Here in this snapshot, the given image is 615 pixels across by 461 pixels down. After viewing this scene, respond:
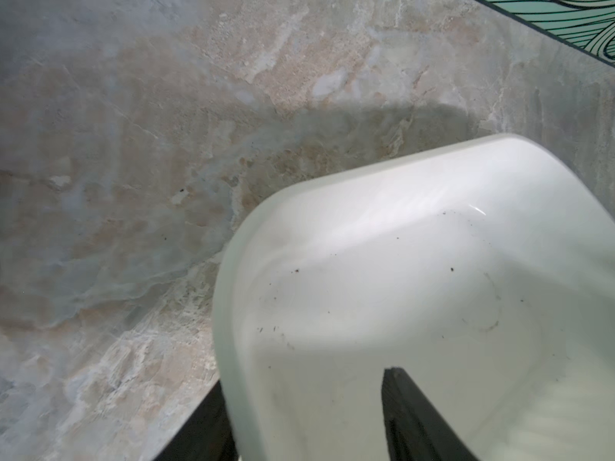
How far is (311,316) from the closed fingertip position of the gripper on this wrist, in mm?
64

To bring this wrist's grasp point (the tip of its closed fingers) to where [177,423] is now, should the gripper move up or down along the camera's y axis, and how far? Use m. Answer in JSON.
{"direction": "down", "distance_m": 0.044}

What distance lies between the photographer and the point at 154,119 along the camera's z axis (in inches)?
6.04

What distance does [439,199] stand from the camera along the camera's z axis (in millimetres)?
202

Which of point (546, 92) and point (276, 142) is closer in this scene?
point (276, 142)

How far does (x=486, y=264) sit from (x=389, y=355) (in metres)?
0.114

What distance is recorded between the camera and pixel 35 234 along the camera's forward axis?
0.129 metres

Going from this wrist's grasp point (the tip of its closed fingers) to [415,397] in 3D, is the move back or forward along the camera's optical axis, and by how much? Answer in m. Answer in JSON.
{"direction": "back", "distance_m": 0.020}

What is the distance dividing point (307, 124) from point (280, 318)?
0.125 meters

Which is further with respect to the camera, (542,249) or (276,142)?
(542,249)

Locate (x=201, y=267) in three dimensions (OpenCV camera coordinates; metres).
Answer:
(-0.061, 0.020, 0.151)

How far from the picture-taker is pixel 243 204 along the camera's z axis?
0.536 feet

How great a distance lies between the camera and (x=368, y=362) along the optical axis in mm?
162

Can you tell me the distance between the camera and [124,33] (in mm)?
154

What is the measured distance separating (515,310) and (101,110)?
31.4 centimetres

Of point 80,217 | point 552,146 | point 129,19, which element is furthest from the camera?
point 552,146

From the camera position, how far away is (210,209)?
15.7 centimetres

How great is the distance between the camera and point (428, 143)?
0.219 m

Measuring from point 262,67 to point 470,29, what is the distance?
22.5 cm

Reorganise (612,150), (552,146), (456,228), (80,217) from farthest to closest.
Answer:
(612,150) > (552,146) > (456,228) > (80,217)

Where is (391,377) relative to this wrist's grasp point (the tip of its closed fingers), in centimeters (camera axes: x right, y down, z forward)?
(2.6, -0.5, -0.7)

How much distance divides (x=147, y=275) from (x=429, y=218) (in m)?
0.194

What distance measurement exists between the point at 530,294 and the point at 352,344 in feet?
0.553

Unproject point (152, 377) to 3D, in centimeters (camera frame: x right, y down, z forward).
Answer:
(-8.1, 7.2, 13.7)

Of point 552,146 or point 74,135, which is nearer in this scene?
point 74,135

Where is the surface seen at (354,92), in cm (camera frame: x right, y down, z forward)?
(3.7, -10.0, 20.2)

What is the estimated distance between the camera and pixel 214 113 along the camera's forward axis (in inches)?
6.50
